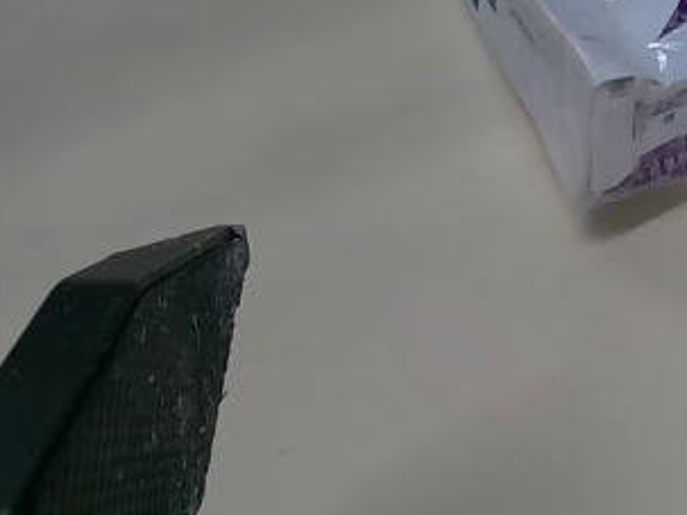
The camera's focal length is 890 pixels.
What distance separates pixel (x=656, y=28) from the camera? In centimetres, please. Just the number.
15.9
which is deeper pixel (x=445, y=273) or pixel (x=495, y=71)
pixel (x=495, y=71)
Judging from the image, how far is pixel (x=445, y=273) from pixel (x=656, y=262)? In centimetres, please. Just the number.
4.2
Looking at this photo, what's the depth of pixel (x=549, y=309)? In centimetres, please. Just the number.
16.8
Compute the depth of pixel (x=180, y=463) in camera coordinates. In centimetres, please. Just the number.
8.6
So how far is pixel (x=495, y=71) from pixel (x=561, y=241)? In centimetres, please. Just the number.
5.0
